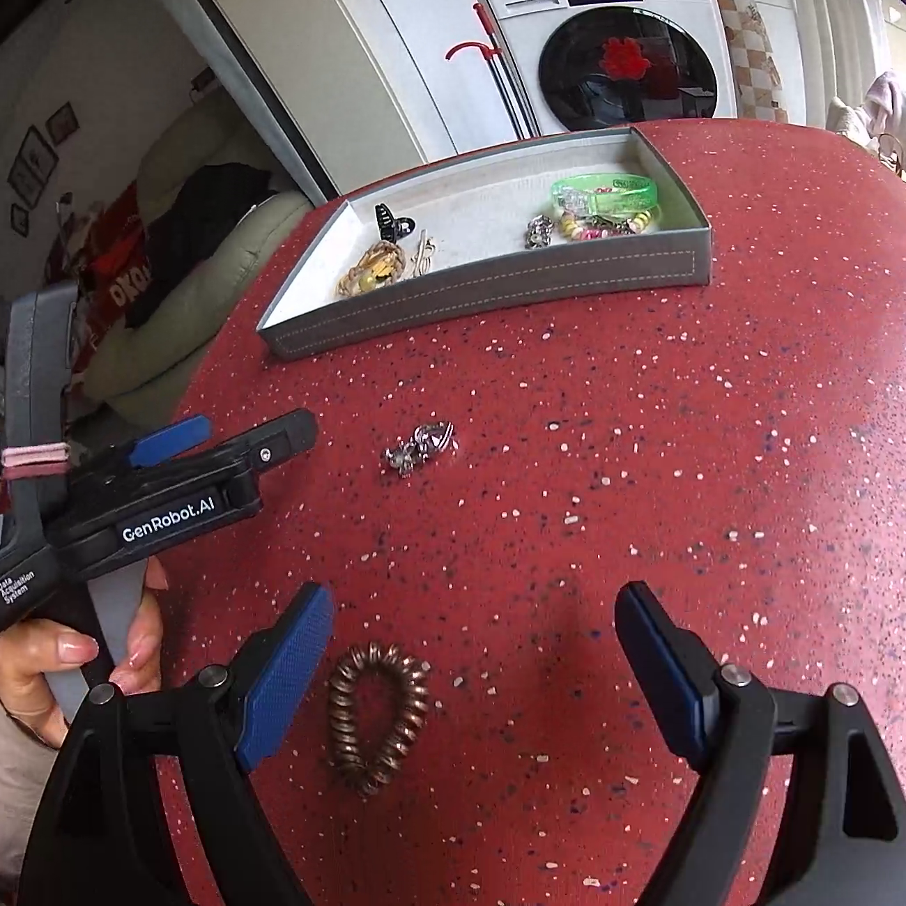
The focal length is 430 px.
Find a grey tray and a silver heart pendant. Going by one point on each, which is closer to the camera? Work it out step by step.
Grey tray: at (484, 290), depth ≈ 22.2 cm
Silver heart pendant: at (419, 447), depth ≈ 19.6 cm
Depths: 19.6 < 22.2
Closer to the camera: silver heart pendant
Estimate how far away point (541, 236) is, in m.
0.244
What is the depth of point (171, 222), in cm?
89.7
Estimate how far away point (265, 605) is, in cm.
19.1
